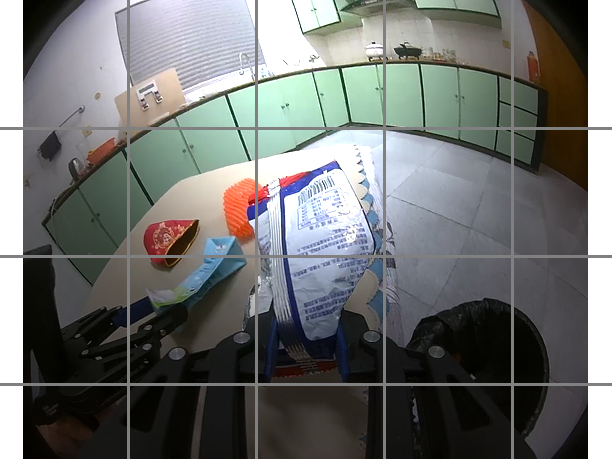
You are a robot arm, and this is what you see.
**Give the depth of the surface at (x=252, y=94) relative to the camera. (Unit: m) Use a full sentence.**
The z-distance from the camera to the surface at (x=252, y=94) is 1.43m.

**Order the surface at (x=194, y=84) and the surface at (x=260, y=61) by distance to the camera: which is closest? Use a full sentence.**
Of the surface at (x=194, y=84) and the surface at (x=260, y=61), nearest the camera position is the surface at (x=194, y=84).

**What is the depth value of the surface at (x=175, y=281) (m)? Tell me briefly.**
The camera is separated from the surface at (x=175, y=281) by 0.25m.

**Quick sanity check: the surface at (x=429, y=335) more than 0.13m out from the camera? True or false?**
true

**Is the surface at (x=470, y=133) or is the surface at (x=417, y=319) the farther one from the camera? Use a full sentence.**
Depth comparison of the surface at (x=470, y=133) and the surface at (x=417, y=319): the farther is the surface at (x=470, y=133).

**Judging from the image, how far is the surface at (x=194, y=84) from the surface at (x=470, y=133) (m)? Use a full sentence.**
The surface at (x=194, y=84) and the surface at (x=470, y=133) sit about 2.56m from each other.

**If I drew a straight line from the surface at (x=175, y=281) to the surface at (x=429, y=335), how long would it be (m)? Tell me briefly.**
The surface at (x=175, y=281) and the surface at (x=429, y=335) are 0.41m apart.

